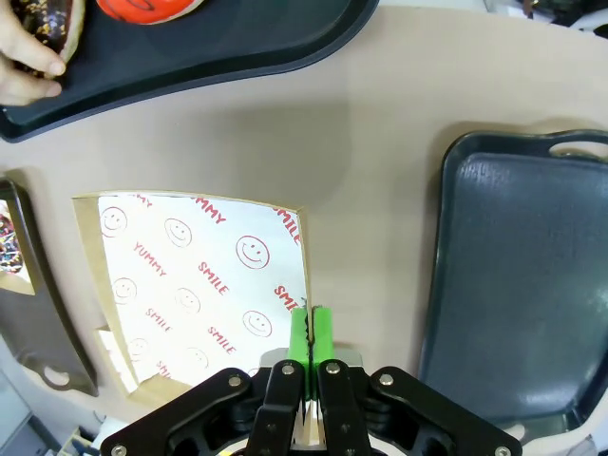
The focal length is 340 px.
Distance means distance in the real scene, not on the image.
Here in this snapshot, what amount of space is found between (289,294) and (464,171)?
188 mm

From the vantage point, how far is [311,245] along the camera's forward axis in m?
0.308

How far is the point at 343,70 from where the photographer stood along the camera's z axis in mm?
247

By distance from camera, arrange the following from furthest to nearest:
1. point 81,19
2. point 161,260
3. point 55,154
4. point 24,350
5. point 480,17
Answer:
point 24,350 > point 55,154 > point 81,19 > point 480,17 > point 161,260

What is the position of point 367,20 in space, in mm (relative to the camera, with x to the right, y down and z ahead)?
(43, -159, 219)

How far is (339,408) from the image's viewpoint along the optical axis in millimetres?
82

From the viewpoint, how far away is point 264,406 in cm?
8.3

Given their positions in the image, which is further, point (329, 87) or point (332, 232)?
point (332, 232)

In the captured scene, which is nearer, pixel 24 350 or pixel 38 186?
pixel 38 186

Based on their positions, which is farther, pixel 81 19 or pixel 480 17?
pixel 81 19

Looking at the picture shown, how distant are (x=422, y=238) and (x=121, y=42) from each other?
334mm

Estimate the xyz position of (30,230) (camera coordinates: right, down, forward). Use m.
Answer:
(-0.370, -0.007, 0.354)

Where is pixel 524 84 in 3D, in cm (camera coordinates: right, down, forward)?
(17.6, -12.3, 22.3)

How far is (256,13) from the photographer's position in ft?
0.762

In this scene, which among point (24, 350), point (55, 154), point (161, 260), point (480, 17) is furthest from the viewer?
point (24, 350)

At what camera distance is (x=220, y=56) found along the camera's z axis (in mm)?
252

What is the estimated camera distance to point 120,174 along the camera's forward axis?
31.3 cm

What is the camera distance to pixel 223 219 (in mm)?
150

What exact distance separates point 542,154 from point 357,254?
0.187 meters

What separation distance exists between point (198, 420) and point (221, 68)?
25.9 cm

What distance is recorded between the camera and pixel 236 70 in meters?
0.254

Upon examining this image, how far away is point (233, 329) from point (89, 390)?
50.0cm

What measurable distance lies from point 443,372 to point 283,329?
0.260 metres
